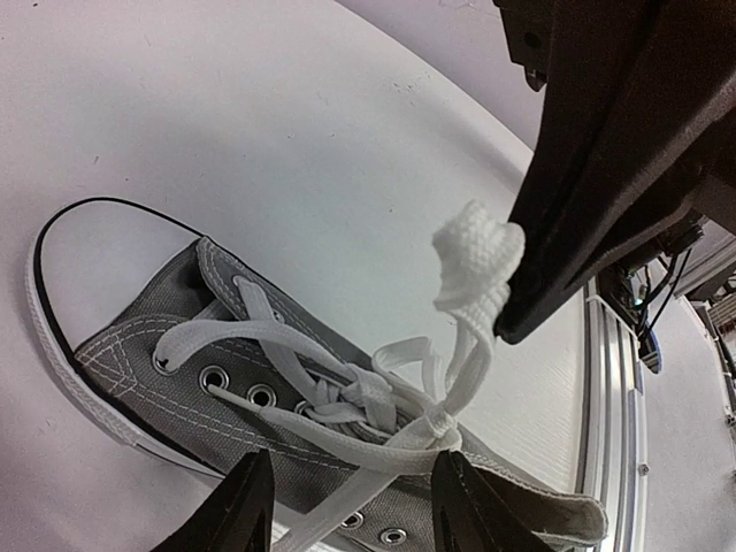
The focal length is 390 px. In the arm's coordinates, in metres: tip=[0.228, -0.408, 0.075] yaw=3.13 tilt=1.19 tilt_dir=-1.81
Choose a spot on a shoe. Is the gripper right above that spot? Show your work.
Shoe: at (151, 346)
Where the gripper would land: (316, 479)
Error right in the image ≈ -0.059 m
Error up in the image ≈ 0.031 m
Image right, in the arm's axes = (cos(yaw), sin(yaw)) = (cos(3.13), sin(3.13)) = (-1.000, 0.012)
Image up, in the arm's axes = (-sin(yaw), cos(yaw)) = (-0.012, -1.000)
Move = error right × image right + error up × image up = -0.059 × (-1.000, 0.012) + 0.031 × (-0.012, -1.000) = (0.059, -0.032) m
New position = tip + move = (0.228, -0.408) + (0.059, -0.032) = (0.287, -0.440) m
Length of the move = √(0.059² + (-0.032)²) = 0.067 m
Lined up (within 0.02 m)? 0.067 ≥ 0.02, so no
